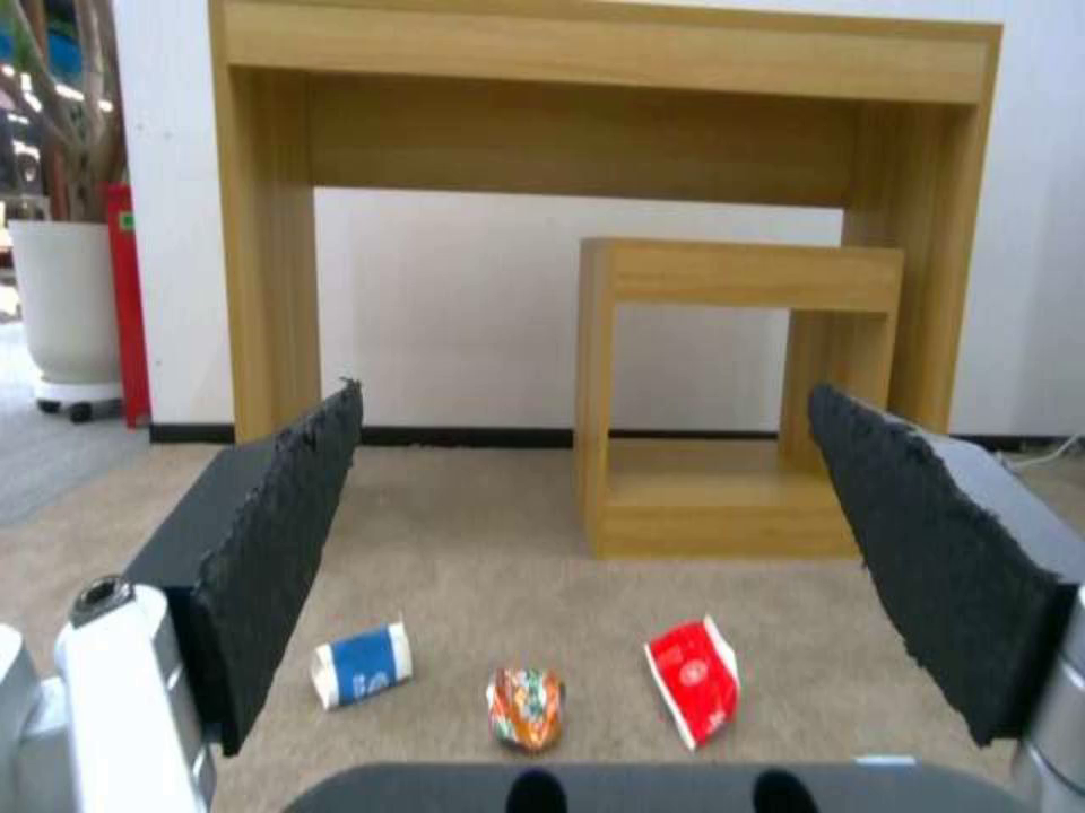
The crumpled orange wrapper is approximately 9 cm in width.
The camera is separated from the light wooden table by 89 cm.
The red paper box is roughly 10 cm across.
